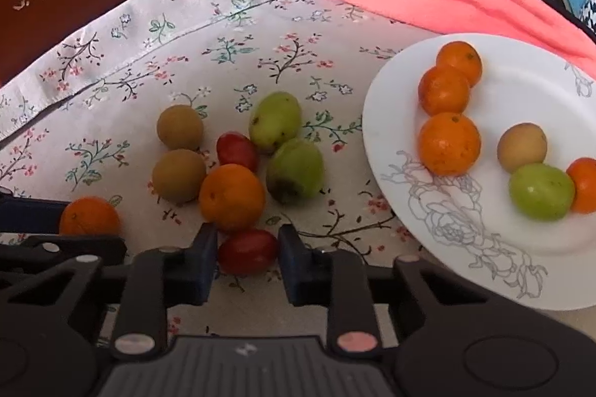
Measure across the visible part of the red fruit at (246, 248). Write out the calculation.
Physical size: about 2.0 cm
Edge pixels: (242, 231), (253, 275)
Size in pixels = sqrt((253 - 242)^2 + (275 - 231)^2) = 45 px
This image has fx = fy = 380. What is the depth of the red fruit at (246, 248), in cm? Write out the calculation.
Depth = focal length * physical size / size in pixels = 380 * 2.0 / 45 = 16.9 cm
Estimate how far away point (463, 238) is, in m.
0.145
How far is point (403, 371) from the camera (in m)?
0.047
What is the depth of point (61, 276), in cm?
7.8
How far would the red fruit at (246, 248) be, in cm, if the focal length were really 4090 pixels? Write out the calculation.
Depth = focal length * physical size / size in pixels = 4090 * 2.0 / 45 = 181.8 cm
